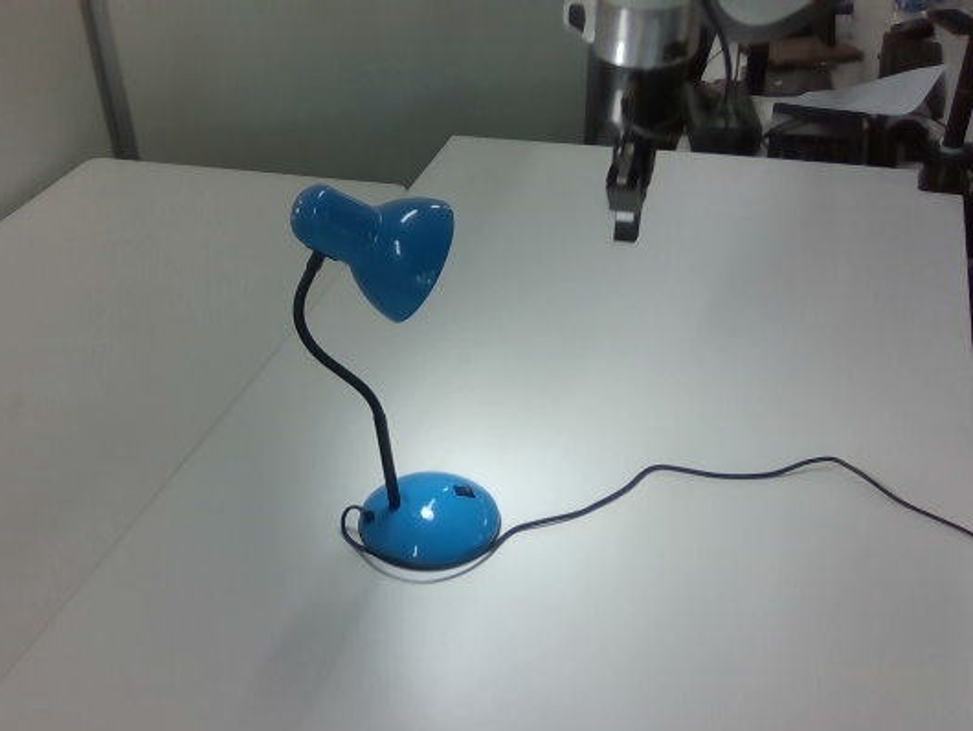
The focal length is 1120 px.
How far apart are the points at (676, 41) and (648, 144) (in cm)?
10.2
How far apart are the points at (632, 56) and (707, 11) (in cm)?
11.2
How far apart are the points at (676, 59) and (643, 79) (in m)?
0.03
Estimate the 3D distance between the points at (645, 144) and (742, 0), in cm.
21.2
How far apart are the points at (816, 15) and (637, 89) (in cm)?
17.9
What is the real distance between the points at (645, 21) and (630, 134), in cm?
10.2
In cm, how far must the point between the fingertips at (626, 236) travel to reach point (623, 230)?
1.8
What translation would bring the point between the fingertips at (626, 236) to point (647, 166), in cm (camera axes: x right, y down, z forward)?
0.3, -5.0, -7.2
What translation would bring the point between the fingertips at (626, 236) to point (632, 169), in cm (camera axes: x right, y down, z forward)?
-1.2, -4.5, -7.6
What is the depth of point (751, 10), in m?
0.79
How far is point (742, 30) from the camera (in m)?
0.81
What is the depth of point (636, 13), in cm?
90.5
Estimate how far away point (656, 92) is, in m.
0.95
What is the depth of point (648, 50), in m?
0.92
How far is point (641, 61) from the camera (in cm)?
92.8
